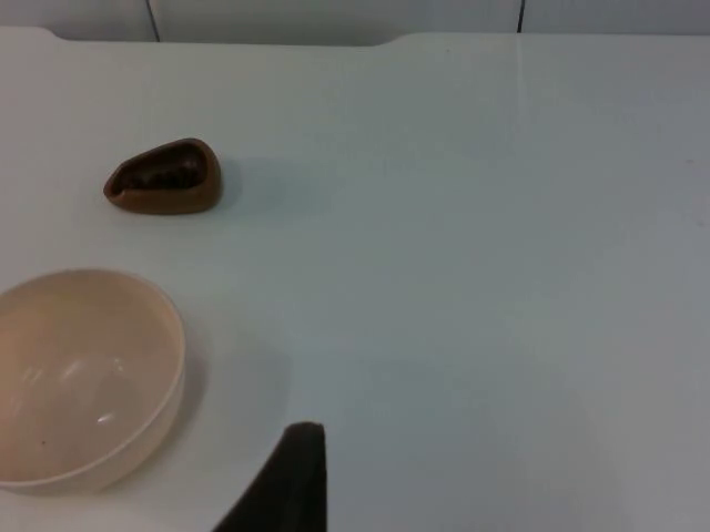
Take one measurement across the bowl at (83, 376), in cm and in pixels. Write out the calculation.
Physical size ≈ 13.8 cm
Edge pixels: (93, 269), (93, 490)
Size in the image = 490 - 269 = 221 px
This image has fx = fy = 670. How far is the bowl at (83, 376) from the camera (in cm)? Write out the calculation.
Distance from the camera = focal length * physical size / size in the image = 670 * 13.8 / 221 = 41.8 cm
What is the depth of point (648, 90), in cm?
65.2
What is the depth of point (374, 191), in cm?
57.4
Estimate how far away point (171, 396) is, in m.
0.391
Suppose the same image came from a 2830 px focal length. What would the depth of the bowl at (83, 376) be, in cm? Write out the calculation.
Distance from the camera = focal length * physical size / size in the image = 2830 * 13.8 / 221 = 176.7 cm
